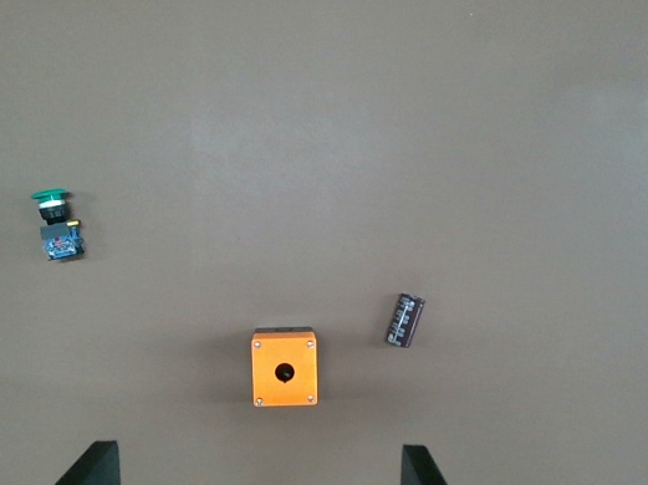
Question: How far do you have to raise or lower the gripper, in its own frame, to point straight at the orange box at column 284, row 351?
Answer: You'd move 0.061 m down.

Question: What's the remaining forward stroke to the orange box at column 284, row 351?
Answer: Still 0.370 m.

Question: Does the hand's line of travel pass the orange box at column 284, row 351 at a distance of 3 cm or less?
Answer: no

